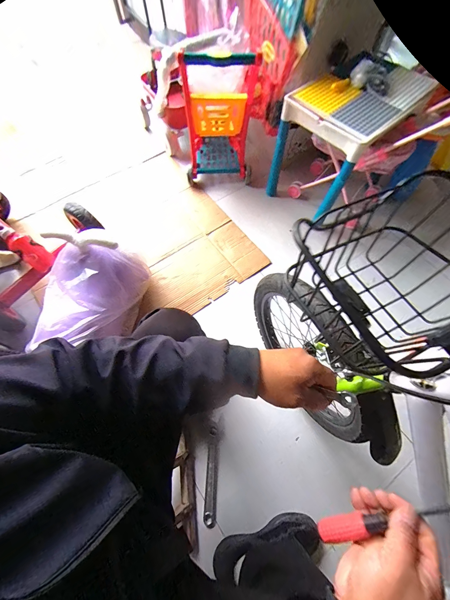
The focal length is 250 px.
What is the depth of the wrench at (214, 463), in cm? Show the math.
Opposite edges: (213, 412), (211, 529)
Actual span across the line of sight: about 34.1 cm
Span in the image = sqrt((213 - 211)^2 + (529 - 412)^2) = 117 px
Distance = focal length * actual span / span in the image = 250 * 34.1 / 117 = 72.9 cm
